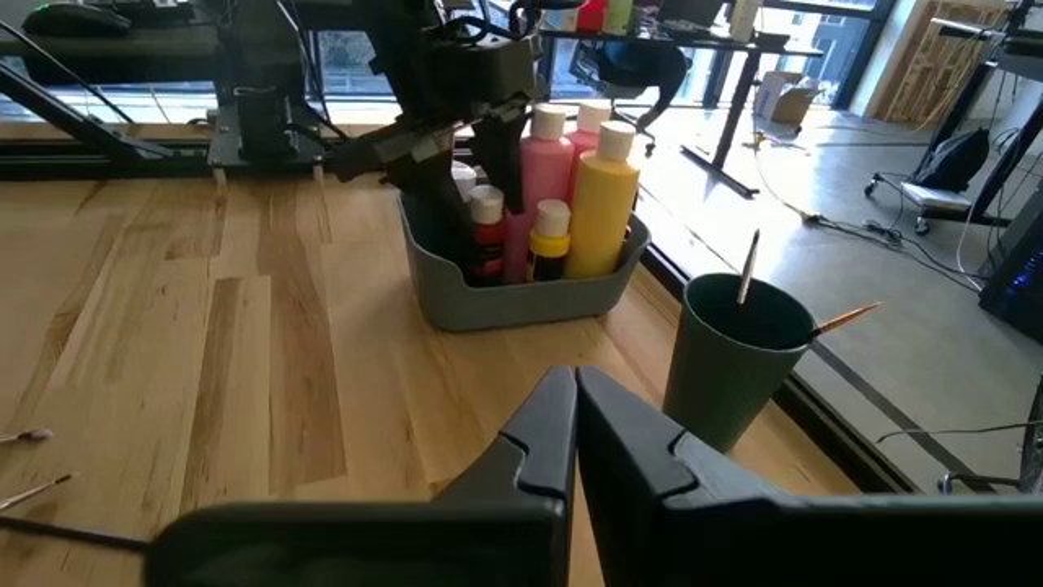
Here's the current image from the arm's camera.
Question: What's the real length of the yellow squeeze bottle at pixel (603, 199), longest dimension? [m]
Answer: roughly 0.126 m

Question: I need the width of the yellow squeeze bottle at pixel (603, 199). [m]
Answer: roughly 0.049 m

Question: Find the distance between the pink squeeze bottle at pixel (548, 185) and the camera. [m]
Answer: roughly 0.432 m

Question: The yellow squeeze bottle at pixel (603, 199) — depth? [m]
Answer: roughly 0.418 m

